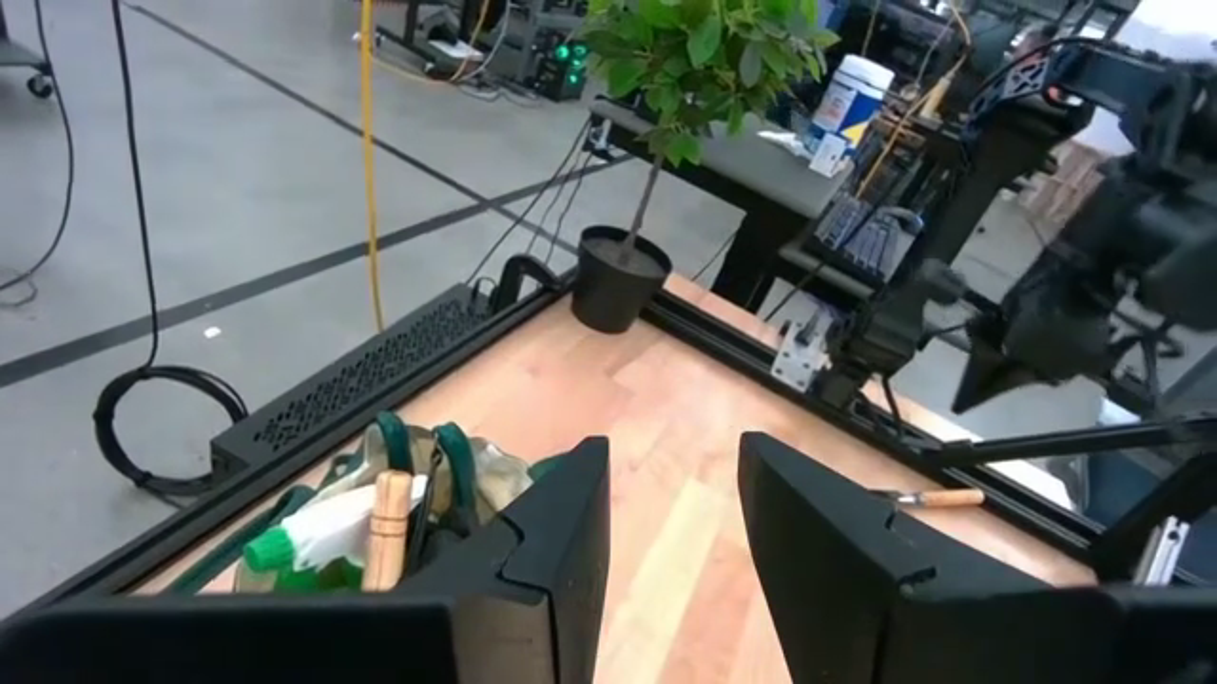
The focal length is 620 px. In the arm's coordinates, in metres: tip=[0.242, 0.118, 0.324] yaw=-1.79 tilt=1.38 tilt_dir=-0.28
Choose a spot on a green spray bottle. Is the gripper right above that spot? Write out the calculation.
Green spray bottle: at (305, 542)
Where the gripper would land: below the image
Gap right in the image ≈ -0.091 m
Gap up in the image ≈ 0.093 m
Image right, in the arm's axes = (cos(yaw), sin(yaw)) = (cos(-1.79), sin(-1.79)) = (-0.217, -0.976)
Image up, in the arm's axes = (-sin(yaw), cos(yaw)) = (0.976, -0.217)
Move = gap right * image right + gap up * image up = -0.091 * (-0.217, -0.976) + 0.093 * (0.976, -0.217) = (0.111, 0.069) m
New position = tip + move = (0.242, 0.118) + (0.111, 0.069) = (0.353, 0.187) m
Distance to move = sqrt(0.111^2 + 0.069^2) = 0.131 m
Lined up (within 0.02 m)? 0.131 >= 0.02, so no
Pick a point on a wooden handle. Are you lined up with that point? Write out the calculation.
Wooden handle: at (390, 532)
Where the gripper would land: below the image
Gap right in the image ≈ -0.060 m
Gap up in the image ≈ 0.107 m
Image right, in the arm's axes = (cos(yaw), sin(yaw)) = (cos(-1.79), sin(-1.79)) = (-0.217, -0.976)
Image up, in the arm's axes = (-sin(yaw), cos(yaw)) = (0.976, -0.217)
Move = gap right * image right + gap up * image up = -0.060 * (-0.217, -0.976) + 0.107 * (0.976, -0.217) = (0.117, 0.035) m
New position = tip + move = (0.242, 0.118) + (0.117, 0.035) = (0.359, 0.153) m
Distance to move = sqrt(0.117^2 + 0.035^2) = 0.122 m
Lined up (within 0.02 m)? 0.122 >= 0.02, so no
